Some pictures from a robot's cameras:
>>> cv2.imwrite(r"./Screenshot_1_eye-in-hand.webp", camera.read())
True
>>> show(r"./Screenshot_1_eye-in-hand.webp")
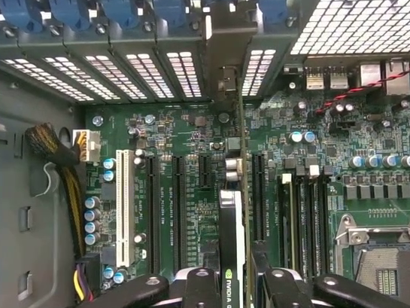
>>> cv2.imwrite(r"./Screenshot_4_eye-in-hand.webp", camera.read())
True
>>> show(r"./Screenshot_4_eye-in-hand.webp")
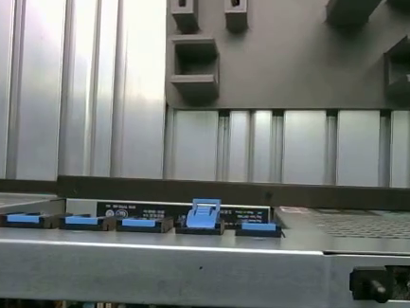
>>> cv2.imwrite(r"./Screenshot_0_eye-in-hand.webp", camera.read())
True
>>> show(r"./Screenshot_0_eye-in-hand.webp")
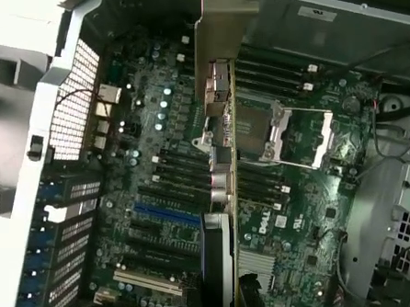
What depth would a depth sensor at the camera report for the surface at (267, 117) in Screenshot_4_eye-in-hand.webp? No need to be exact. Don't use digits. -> twenty-eight centimetres
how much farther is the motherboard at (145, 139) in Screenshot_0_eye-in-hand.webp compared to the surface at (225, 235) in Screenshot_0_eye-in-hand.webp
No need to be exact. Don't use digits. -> twenty-eight centimetres
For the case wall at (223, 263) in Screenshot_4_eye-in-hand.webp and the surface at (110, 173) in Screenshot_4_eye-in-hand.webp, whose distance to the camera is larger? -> the surface at (110, 173) in Screenshot_4_eye-in-hand.webp
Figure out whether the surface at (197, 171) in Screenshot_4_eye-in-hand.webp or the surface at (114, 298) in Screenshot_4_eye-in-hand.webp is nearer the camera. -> the surface at (114, 298) in Screenshot_4_eye-in-hand.webp
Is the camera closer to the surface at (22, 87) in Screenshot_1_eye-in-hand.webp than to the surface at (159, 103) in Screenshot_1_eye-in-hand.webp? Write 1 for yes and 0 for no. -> 1
